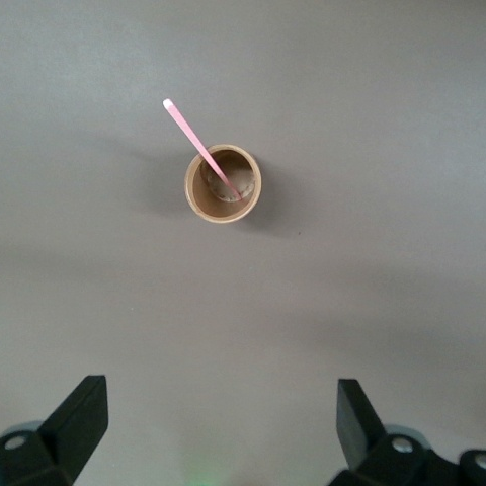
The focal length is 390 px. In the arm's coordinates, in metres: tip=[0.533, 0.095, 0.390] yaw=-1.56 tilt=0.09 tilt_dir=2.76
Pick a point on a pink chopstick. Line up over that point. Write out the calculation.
Pink chopstick: at (169, 105)
Going straight down, the gripper lands at: (250, 231)
Gap right in the image ≈ -0.059 m
Gap up in the image ≈ 0.139 m
Image right, in the arm's axes = (cos(yaw), sin(yaw)) = (cos(-1.56), sin(-1.56)) = (0.011, -1.000)
Image up, in the arm's axes = (-sin(yaw), cos(yaw)) = (1.000, 0.011)
Move = gap right · image right + gap up · image up = -0.059 · (0.011, -1.000) + 0.139 · (1.000, 0.011) = (0.138, 0.061) m
Target = tip + move = (0.533, 0.095) + (0.138, 0.061) = (0.671, 0.156) m
Distance to move = √(0.138² + 0.061²) = 0.151 m
Already lined up (within 0.02 m)? 0.151 ≥ 0.02, so no
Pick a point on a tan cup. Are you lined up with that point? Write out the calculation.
Tan cup: at (214, 191)
Going straight down, the gripper lands at: (250, 231)
Gap right in the image ≈ -0.048 m
Gap up in the image ≈ 0.057 m
Image right, in the arm's axes = (cos(yaw), sin(yaw)) = (cos(-1.56), sin(-1.56)) = (0.011, -1.000)
Image up, in the arm's axes = (-sin(yaw), cos(yaw)) = (1.000, 0.011)
Move = gap right · image right + gap up · image up = -0.048 · (0.011, -1.000) + 0.057 · (1.000, 0.011) = (0.056, 0.049) m
Target = tip + move = (0.533, 0.095) + (0.056, 0.049) = (0.589, 0.144) m
Distance to move = √(0.056² + 0.049²) = 0.074 m
Lined up (within 0.02 m)? 0.074 ≥ 0.02, so no
